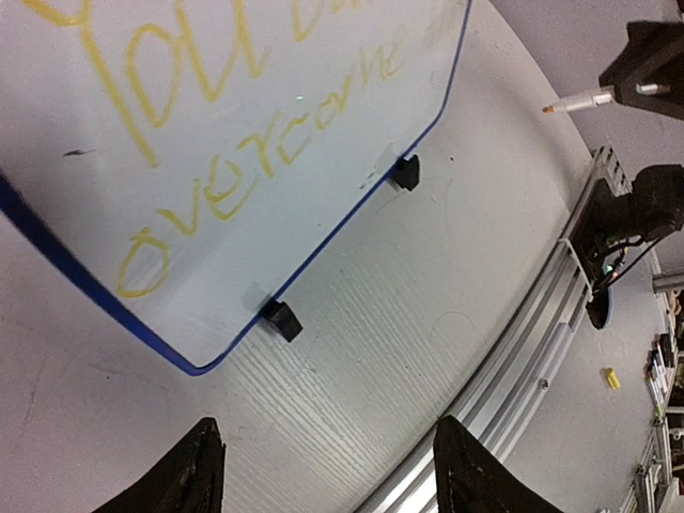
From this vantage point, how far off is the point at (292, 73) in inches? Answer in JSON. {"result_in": 4.5}
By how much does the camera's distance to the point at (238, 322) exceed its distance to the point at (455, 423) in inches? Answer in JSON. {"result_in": 4.1}
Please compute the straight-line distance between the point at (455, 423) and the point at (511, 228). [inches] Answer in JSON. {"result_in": 12.7}
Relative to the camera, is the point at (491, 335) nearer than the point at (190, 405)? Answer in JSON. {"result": false}
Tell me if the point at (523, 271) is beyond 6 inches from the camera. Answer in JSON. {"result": true}
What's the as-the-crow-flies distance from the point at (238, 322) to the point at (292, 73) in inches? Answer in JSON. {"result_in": 5.1}
